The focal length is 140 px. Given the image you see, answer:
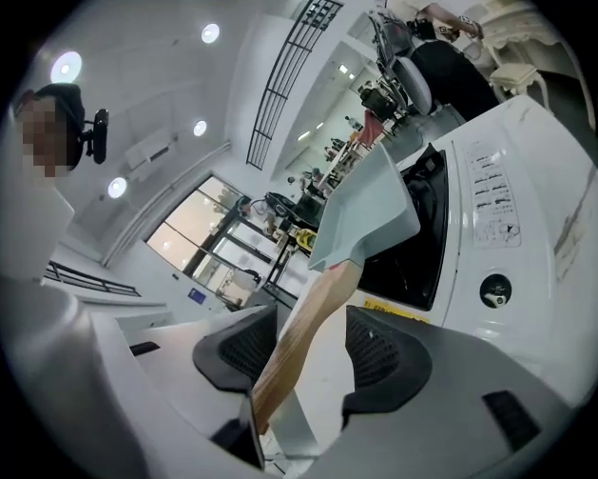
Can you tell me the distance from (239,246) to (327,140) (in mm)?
4571

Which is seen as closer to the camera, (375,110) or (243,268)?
(375,110)

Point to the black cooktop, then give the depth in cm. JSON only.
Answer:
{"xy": [425, 251], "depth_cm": 12.2}

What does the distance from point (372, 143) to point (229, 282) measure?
4.86 metres

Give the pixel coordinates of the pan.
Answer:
(372, 215)

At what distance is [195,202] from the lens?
13.274ft

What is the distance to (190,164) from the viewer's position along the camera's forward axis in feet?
12.50

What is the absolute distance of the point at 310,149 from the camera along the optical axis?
4869mm

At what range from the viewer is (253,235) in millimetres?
4488

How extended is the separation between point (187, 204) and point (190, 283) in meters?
2.47

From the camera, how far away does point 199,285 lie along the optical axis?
3287mm

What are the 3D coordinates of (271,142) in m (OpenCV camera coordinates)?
(-0.912, -3.118, 4.085)

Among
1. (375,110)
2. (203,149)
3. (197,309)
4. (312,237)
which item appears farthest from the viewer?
(203,149)

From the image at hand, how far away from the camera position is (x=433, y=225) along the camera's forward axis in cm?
12.5

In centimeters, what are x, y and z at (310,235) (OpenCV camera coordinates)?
(3.0, -1.0, 38.1)

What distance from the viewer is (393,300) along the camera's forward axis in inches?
5.08

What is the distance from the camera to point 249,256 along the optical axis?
4228mm

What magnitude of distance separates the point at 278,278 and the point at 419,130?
4.31 meters

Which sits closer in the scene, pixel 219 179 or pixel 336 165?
pixel 336 165
